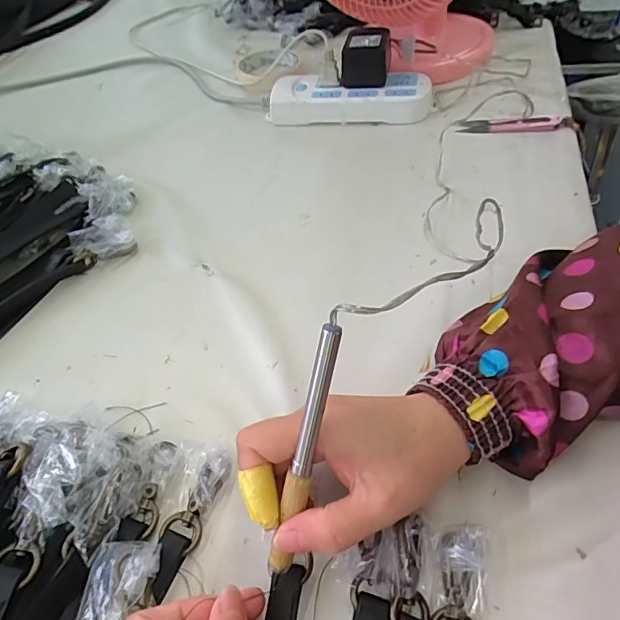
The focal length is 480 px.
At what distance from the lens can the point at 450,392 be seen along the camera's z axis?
0.25m

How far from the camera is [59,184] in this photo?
46.6cm

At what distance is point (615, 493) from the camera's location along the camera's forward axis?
253mm

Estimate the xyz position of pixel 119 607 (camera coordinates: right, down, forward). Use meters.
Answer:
(-0.093, 0.145, 0.231)

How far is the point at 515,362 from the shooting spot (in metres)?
0.25

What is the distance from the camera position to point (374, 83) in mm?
549

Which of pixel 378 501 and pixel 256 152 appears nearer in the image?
pixel 378 501

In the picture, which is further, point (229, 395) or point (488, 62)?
point (488, 62)

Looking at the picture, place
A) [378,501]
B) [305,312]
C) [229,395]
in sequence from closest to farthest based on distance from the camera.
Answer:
[378,501] < [229,395] < [305,312]

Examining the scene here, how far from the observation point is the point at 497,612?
227 mm

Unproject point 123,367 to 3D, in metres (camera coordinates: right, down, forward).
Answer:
(-0.137, 0.042, 0.350)

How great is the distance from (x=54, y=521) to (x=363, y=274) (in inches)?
10.54

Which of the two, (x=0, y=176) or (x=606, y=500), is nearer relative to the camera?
(x=606, y=500)

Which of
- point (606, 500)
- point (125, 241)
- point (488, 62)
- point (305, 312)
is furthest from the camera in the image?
point (488, 62)

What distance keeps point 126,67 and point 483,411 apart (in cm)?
72.1

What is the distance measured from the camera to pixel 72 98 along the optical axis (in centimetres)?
64.8

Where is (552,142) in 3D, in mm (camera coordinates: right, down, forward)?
(246, -170, 480)

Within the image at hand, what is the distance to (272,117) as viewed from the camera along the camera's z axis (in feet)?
1.87

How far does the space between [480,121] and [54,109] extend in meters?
0.53

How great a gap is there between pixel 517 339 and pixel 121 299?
1.013ft

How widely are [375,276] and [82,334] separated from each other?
23.7 cm

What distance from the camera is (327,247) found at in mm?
423
